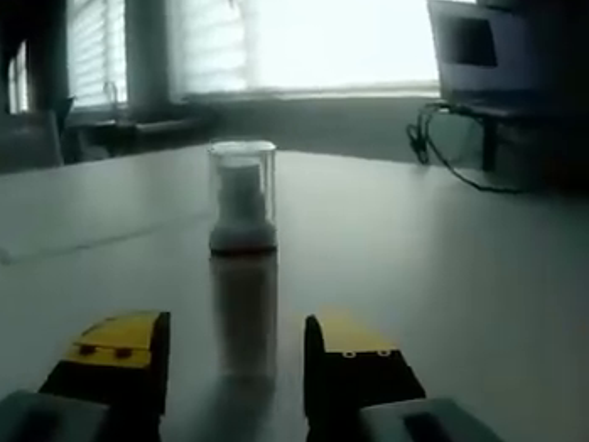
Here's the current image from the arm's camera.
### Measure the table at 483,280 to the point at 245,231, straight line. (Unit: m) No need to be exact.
about 0.23 m

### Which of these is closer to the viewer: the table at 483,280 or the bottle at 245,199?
the bottle

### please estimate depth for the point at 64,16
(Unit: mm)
about 2720 mm

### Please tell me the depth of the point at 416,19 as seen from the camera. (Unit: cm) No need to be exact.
about 104 cm

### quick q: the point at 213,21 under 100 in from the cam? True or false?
true

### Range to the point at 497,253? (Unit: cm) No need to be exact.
about 32 cm

